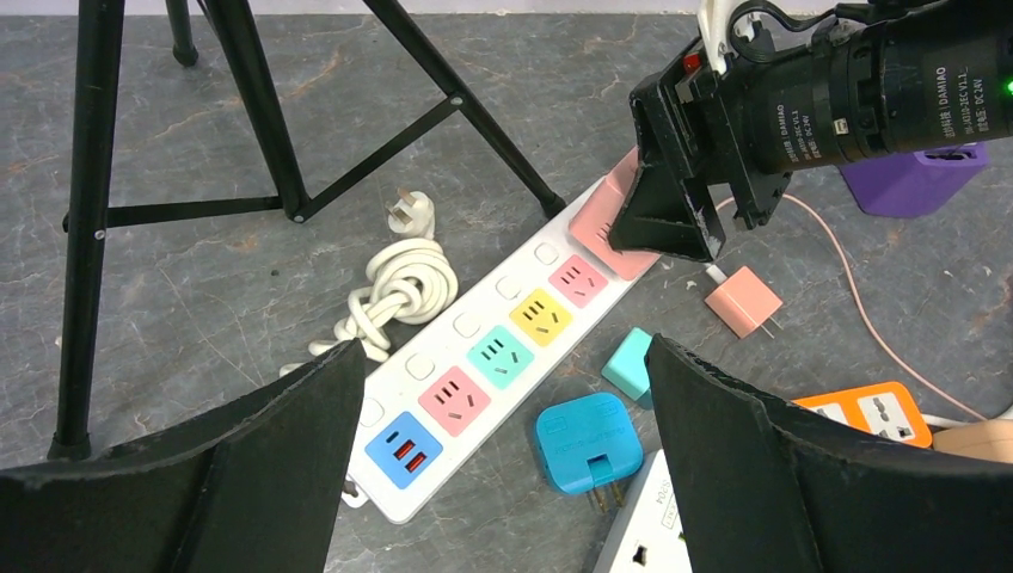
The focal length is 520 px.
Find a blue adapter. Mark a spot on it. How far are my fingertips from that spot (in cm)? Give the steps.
Where the fingertips would meet: at (507, 352), depth ~ 14.9 cm
Blue adapter: at (585, 432), depth ~ 34.0 cm
Ahead = object depth - fingertip depth = 34.0 - 14.9 = 19.1 cm
Right of the fingertips ~ 4.9 cm
Down from the fingertips ~ 7.6 cm
Distance = sqrt(ahead**2 + right**2 + down**2) = sqrt(19.1**2 + 4.9**2 + 7.6**2) = 21.1 cm
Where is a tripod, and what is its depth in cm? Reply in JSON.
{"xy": [90, 220], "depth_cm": 22.5}
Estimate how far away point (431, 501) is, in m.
0.320
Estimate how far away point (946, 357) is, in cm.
43.6
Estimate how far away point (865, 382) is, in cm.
41.1
